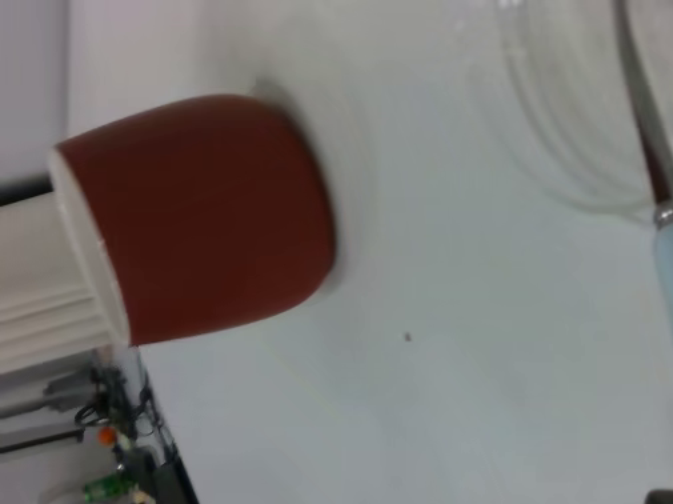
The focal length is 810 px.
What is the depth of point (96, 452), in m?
3.007
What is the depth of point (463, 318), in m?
0.268
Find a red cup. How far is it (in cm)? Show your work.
Position in the image: (193, 200)
Edge pixels: (166, 105), (229, 327)
Span in the image = sqrt((229 - 166)**2 + (327 - 105)**2) = 231 px
True span ~ 8.9 cm
Depth = focal length * true span / span in the image = 810 * 8.9 / 231 = 31.2 cm
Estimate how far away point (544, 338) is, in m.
0.232
